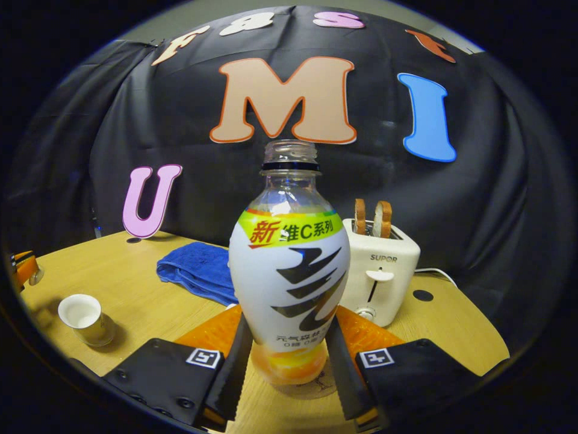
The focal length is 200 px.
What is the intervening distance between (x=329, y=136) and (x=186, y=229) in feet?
2.094

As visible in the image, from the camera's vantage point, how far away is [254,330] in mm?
95

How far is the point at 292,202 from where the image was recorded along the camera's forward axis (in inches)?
3.42

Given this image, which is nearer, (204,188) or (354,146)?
(354,146)

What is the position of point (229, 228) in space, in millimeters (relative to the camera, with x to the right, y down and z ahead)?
(-210, 44, 657)

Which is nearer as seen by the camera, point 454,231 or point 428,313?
point 428,313

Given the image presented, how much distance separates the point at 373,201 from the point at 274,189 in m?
0.514

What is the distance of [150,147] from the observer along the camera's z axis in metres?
0.636

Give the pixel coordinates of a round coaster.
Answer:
(310,390)

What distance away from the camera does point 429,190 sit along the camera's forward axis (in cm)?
50.6

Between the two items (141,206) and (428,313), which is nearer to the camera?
(428,313)

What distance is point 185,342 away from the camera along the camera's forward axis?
7.1 cm

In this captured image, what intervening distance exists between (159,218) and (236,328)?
0.691 m

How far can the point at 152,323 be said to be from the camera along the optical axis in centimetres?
20.2

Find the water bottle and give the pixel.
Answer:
[289, 272]

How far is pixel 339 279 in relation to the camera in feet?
0.273

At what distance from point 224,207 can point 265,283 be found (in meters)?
0.602

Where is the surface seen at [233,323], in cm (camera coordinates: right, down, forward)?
(-3.5, 7.5, 9.9)

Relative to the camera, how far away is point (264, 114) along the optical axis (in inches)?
19.13
